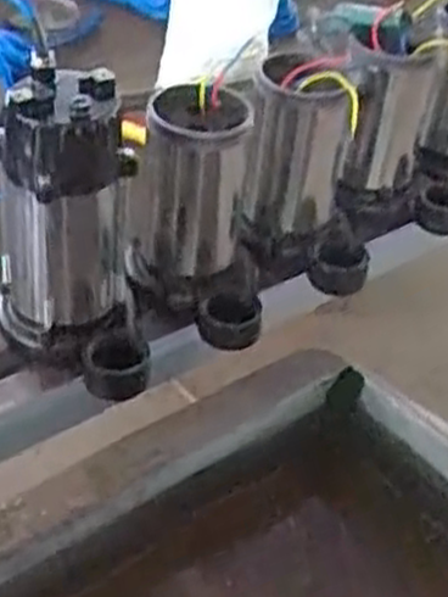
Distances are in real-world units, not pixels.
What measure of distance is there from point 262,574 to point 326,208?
0.372 metres

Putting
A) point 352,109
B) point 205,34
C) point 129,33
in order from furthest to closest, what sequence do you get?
point 129,33, point 205,34, point 352,109

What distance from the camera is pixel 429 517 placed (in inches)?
32.34

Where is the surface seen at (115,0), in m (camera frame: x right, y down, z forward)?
(-0.157, -0.426, 1.393)

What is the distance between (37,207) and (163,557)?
1.028 ft

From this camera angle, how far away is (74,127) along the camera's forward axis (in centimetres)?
71.8

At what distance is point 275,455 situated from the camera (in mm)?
857

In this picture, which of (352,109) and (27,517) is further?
(352,109)

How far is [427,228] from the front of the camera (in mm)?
1055

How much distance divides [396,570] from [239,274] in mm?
293

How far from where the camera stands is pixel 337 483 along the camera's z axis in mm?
843

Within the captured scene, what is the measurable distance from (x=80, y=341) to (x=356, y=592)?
313 mm

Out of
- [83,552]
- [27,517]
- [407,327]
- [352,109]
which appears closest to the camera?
[27,517]

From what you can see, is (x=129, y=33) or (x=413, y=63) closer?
(x=413, y=63)

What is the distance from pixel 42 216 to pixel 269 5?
1.749 feet

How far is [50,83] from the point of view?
75.0 cm

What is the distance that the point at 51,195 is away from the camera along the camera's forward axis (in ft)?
2.448

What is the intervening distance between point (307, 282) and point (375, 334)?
4.257 feet

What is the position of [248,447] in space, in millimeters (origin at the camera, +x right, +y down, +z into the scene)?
(21, 129, 848)

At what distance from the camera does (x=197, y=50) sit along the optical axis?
1203 millimetres

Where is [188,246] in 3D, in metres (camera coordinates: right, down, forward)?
(-0.034, -0.048, 0.915)

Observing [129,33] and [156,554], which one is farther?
[129,33]

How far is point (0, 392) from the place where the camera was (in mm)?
810
